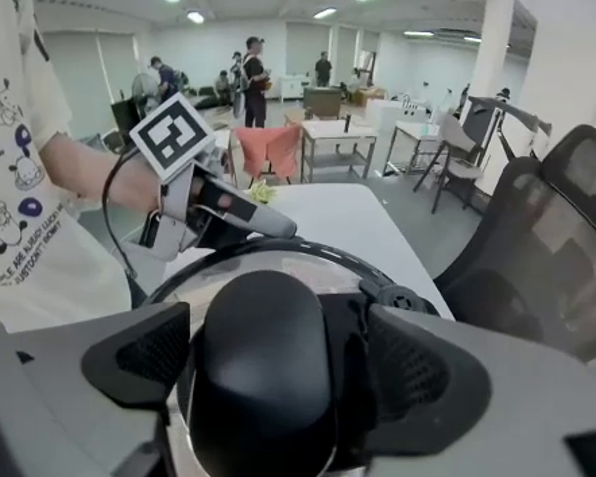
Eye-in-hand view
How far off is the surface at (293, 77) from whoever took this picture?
4.850 m.
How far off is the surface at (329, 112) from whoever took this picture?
4.006 m.
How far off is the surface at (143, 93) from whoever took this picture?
2.328 m.
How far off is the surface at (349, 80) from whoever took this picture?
5.279 m.
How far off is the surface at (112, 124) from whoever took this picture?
2.638 m.
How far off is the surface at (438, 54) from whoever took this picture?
4.170 m.
